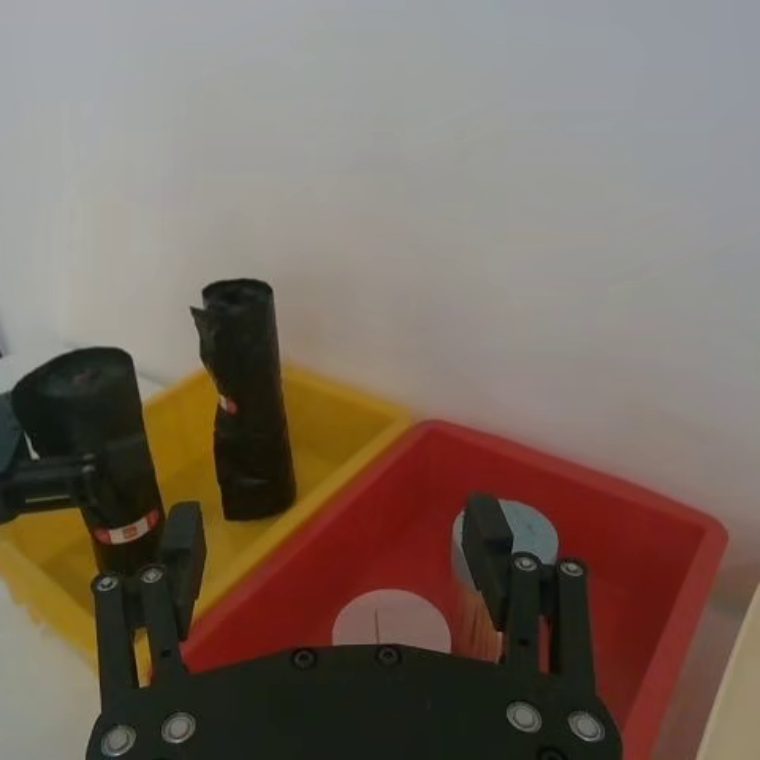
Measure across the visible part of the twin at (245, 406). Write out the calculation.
True span ≈ 16.1 cm
Edge pixels: (230, 281), (259, 520)
Span in pixels = √((259 − 230)² + (520 − 281)²) = 241 px
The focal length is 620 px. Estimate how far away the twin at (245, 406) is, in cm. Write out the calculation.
Depth = focal length × true span / span in pixels = 620 × 16.1 / 241 = 41.4 cm
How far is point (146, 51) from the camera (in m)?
0.442
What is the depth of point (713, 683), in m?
0.307
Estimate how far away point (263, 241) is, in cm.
45.9
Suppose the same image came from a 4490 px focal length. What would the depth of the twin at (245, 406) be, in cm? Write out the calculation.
Depth = focal length × true span / span in pixels = 4490 × 16.1 / 241 = 300.0 cm
